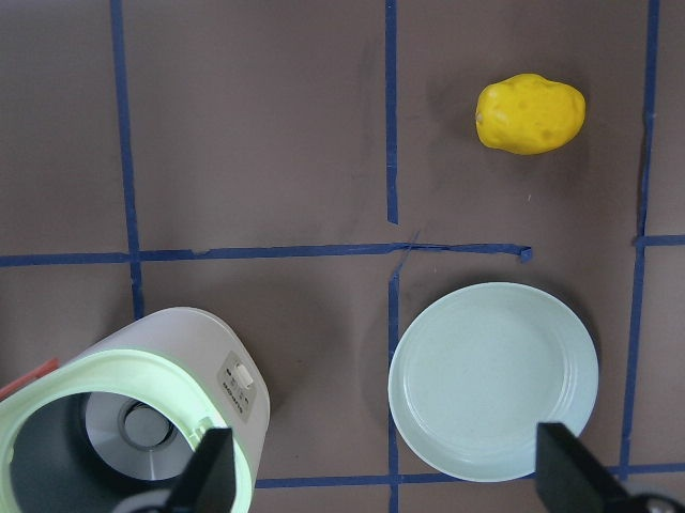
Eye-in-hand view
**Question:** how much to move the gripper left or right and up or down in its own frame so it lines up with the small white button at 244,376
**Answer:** Left by 9.7 centimeters / down by 6.6 centimeters

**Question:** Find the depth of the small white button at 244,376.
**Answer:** 41.4 centimeters

